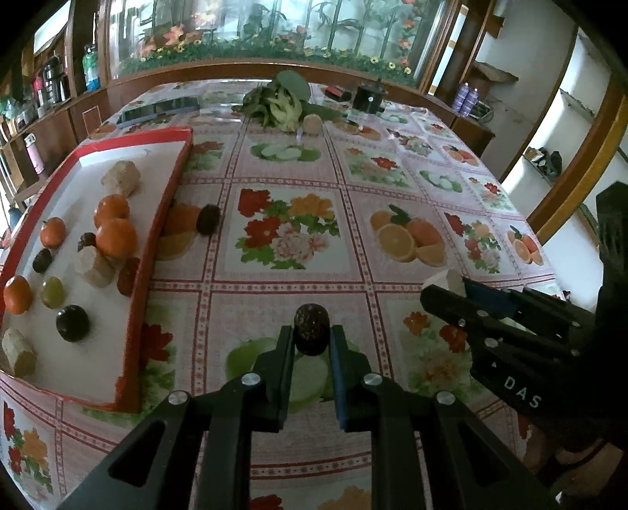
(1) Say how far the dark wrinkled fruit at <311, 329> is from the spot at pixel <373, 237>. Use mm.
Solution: Around 130 mm.
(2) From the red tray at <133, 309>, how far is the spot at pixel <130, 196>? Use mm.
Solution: Around 149 mm.
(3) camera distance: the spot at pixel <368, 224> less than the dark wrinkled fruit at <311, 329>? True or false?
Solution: False.
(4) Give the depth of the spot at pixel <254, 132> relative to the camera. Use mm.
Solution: Around 289 mm.
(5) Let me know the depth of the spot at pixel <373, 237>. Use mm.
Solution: Around 215 mm.
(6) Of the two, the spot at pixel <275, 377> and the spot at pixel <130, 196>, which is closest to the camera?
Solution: The spot at pixel <275, 377>.
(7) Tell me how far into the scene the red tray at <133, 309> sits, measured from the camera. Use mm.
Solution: Around 110 mm.
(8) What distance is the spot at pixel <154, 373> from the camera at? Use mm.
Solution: Around 118 mm.
